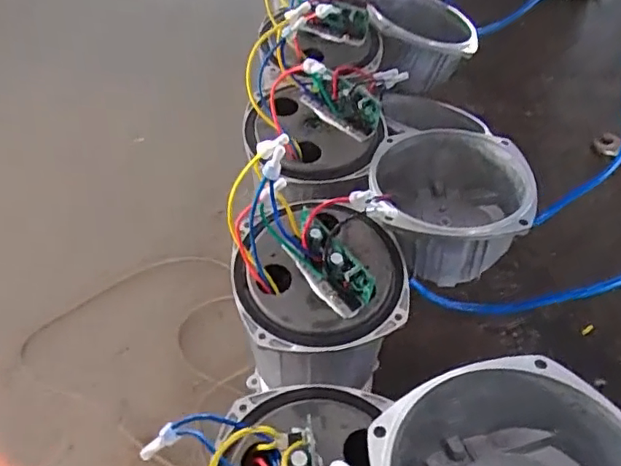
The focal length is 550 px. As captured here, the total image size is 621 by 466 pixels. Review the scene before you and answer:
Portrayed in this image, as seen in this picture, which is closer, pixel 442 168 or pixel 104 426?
pixel 442 168

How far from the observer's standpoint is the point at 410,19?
0.74m

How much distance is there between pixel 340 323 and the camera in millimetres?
394

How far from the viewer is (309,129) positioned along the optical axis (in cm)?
51.9

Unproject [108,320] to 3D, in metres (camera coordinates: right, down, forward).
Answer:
(-0.586, 0.253, 1.586)

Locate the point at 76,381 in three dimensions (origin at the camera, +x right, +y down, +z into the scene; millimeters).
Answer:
(-628, 399, 1465)

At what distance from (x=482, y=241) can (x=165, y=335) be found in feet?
4.24

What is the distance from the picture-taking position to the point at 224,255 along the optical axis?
5.607ft

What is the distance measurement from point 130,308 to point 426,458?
4.597 feet

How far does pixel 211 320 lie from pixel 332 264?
4.030ft

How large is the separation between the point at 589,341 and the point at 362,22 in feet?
1.48

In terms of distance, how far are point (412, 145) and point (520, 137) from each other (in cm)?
32.9

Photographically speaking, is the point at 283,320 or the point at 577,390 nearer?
the point at 577,390

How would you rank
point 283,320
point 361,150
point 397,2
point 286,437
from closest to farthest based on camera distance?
point 286,437 < point 283,320 < point 361,150 < point 397,2

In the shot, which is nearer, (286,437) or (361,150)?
(286,437)

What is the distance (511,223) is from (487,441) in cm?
16.3

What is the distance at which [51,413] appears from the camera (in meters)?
1.41

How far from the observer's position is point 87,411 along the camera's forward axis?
1.41m

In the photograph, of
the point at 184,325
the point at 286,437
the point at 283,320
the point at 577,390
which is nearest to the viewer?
the point at 577,390

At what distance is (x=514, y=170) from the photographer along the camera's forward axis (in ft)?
1.55

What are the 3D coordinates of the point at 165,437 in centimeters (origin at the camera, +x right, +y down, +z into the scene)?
(-8.4, 11.9, 31.7)

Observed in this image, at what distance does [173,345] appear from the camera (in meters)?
1.54

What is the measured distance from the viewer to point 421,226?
1.376 feet
